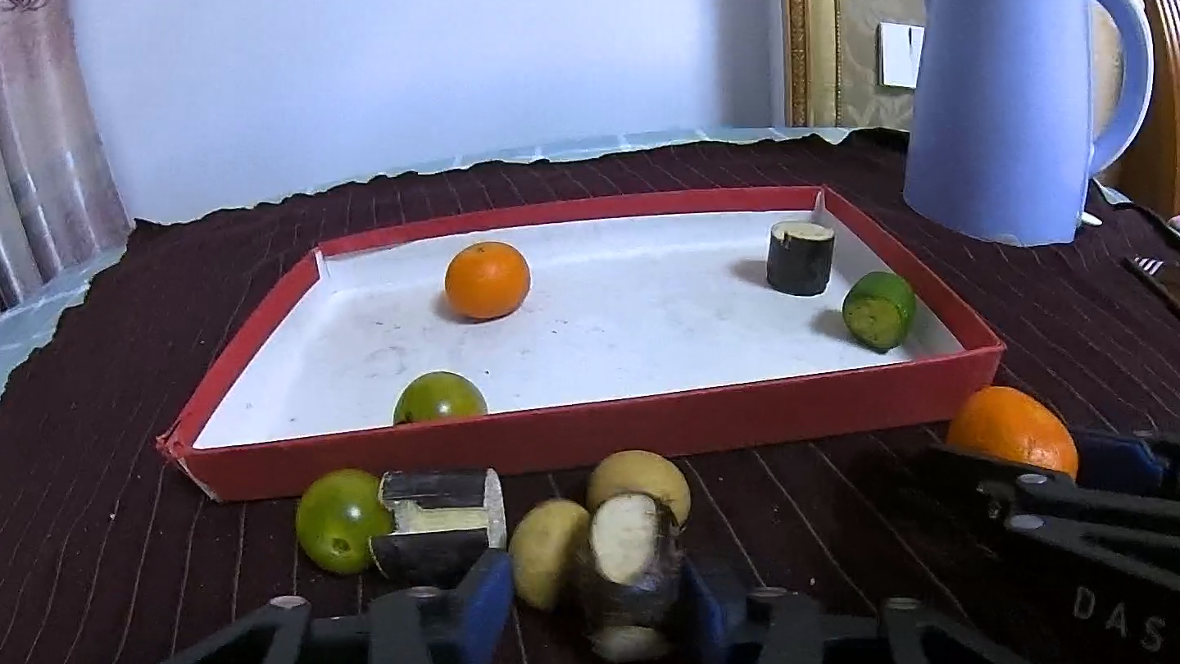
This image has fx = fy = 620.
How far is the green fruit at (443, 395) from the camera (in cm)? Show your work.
Physical size ≈ 2.9 cm
Endpoints: (396, 401), (479, 391)
Size in the image = √((479 - 396)² + (401 - 391)²) = 84 px
Distance from the camera = focal length × physical size / size in the image = 620 × 2.9 / 84 = 21.4 cm
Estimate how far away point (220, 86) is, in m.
0.774
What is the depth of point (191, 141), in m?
0.828
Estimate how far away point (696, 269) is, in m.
0.325
